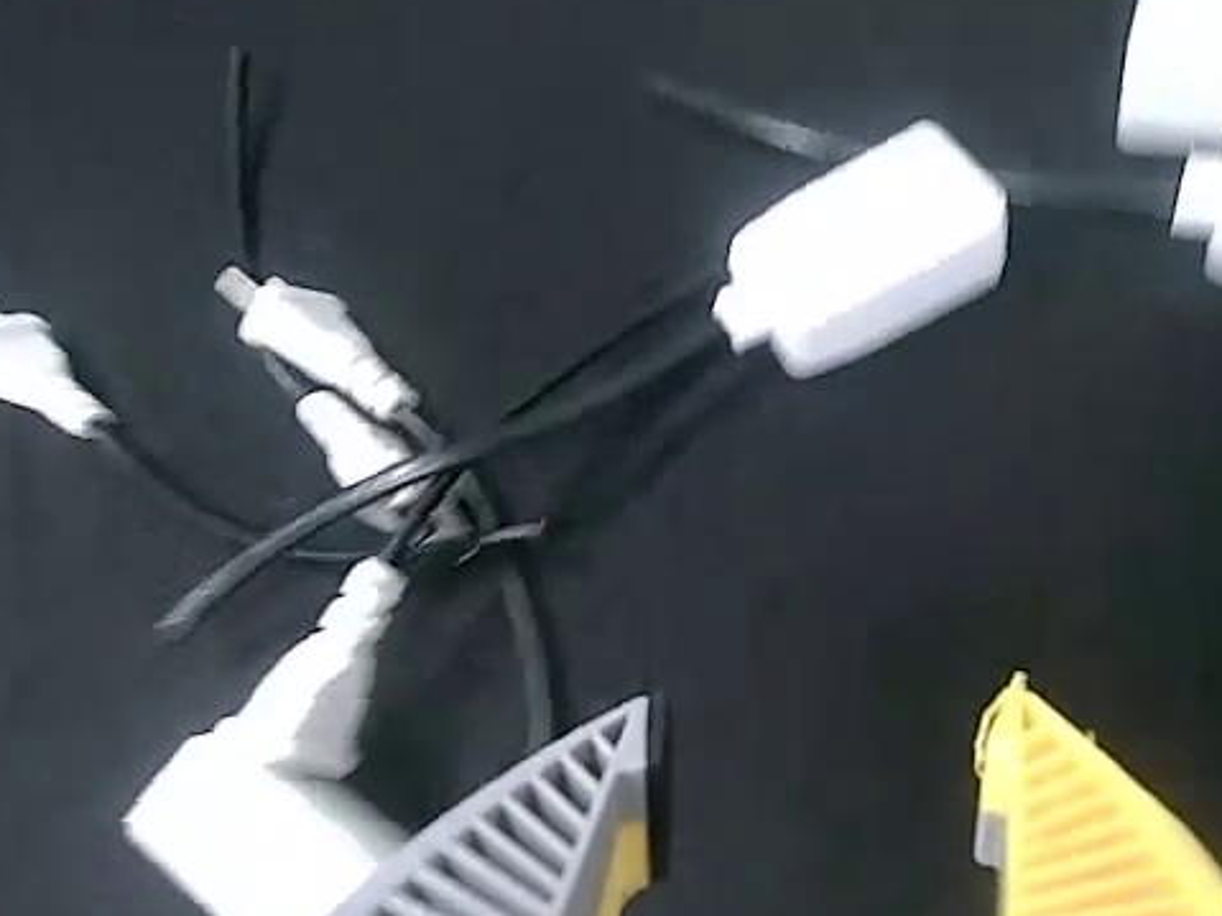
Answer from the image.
To set a block down between the plug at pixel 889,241 and the white adapter block at pixel 1207,49 in the image, which side of the plug should it go on, left or right?
=> Right
If the box drawn around the white adapter block at pixel 1207,49 is expanded until it covers the plug too, which vertical edge of the box stays where it was, the right or left one?
=> Right
Which is nearer to bumping into the top border of the picture: the white adapter block at pixel 1207,49 or the plug?
=> The white adapter block
If you spun the picture half a turn, which of the plug or the white adapter block at pixel 1207,49 would sit lower in the frame?
=> The white adapter block
